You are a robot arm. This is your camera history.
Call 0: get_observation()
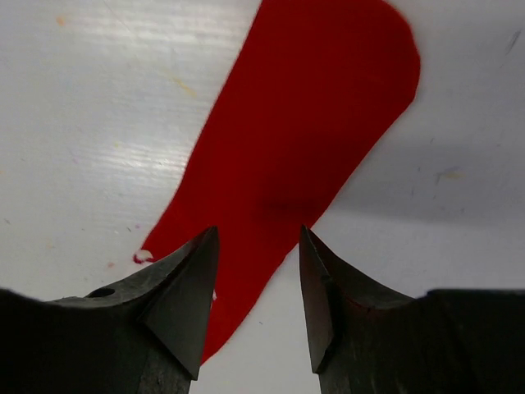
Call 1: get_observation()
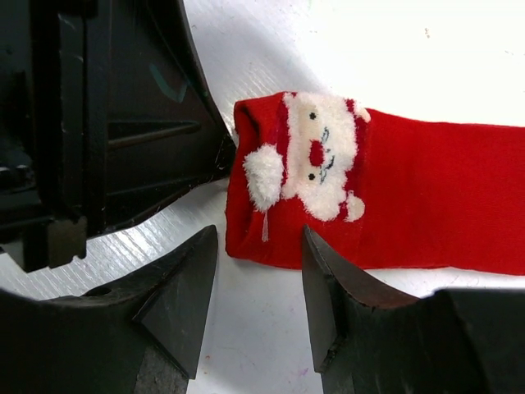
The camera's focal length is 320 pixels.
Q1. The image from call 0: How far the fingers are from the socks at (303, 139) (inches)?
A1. Close to 2.3 inches.

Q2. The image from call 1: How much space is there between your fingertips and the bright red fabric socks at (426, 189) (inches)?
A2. I estimate 3.4 inches.

